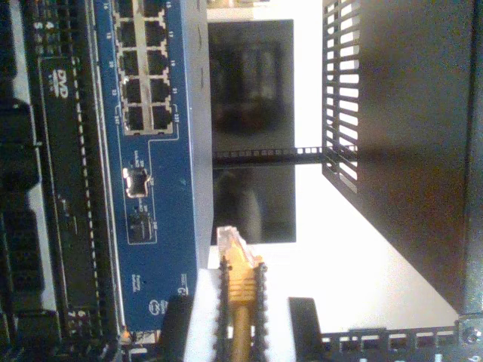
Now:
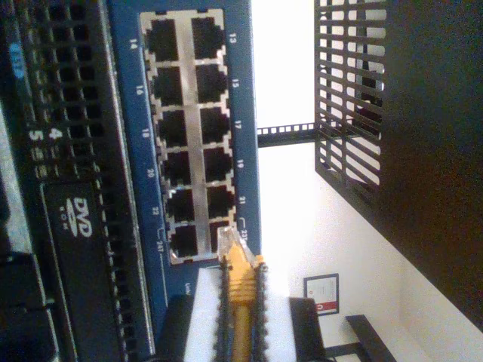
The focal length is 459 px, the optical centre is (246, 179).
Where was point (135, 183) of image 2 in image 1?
[100, 70]
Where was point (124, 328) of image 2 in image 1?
[86, 170]
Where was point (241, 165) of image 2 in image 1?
[173, 65]
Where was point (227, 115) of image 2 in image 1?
[163, 28]
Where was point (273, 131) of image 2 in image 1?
[299, 153]
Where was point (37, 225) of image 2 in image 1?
[34, 86]
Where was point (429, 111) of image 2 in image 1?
[382, 91]
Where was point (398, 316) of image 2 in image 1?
out of view
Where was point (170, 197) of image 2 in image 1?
[124, 84]
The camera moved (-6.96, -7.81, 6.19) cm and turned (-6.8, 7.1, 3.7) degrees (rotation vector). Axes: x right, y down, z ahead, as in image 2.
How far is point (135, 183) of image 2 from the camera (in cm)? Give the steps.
Same point in image 1: (100, 70)
Lens distortion: small
Corrected for the turn = (100, 70) rotated by (6.8, -7.1, -3.7) degrees = (18, 16)
Parallax in y = 16 - 183 = -167 px
Pixels from centre = 16 - 179 = -163 px
Depth = (focal length * move down - pixels from centre * move ahead) / parallax = (459 * (-7.81) - (-163) * 6.19) / (-167) = (-3584.79 - (-1008.97)) / (-167) = -2575.82 / (-167) = 15.4 cm
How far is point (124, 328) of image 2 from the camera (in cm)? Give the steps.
Same point in image 1: (86, 170)
Lens distortion: small
Corrected for the turn = (86, 170) rotated by (6.8, -7.1, -3.7) degrees = (15, 126)
Parallax in y = 126 - 328 = -202 px
Pixels from centre = 126 - 179 = -53 px
Depth = (focal length * move down - pixels from centre * move ahead) / parallax = (459 * (-7.81) - (-53) * 6.19) / (-202) = (-3584.79 - (-328.07)) / (-202) = -3256.72 / (-202) = 16.1 cm
